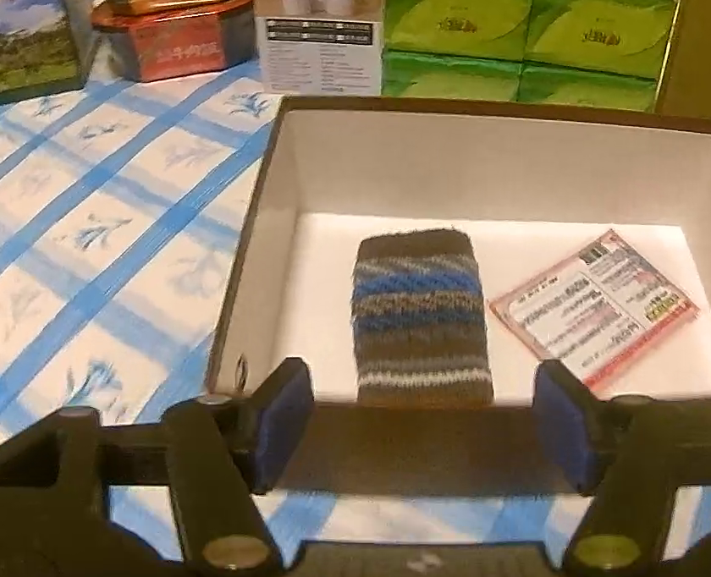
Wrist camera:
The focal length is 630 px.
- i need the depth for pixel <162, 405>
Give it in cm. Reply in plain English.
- From the viewpoint of this photo, pixel <162, 405> is 41.1 centimeters away.
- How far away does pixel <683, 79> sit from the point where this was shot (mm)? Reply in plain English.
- From where the picture was taken, pixel <683, 79> is about 495 millimeters away.
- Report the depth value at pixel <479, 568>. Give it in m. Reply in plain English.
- The depth of pixel <479, 568> is 0.061 meters.
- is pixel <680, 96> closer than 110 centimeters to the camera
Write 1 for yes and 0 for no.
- 1
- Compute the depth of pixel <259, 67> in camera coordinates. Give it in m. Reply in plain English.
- From the lens, pixel <259, 67> is about 0.690 meters away.
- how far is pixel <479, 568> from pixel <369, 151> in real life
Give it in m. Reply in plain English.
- Measured in 3D, the distance from pixel <369, 151> to pixel <479, 568> is 0.429 meters.
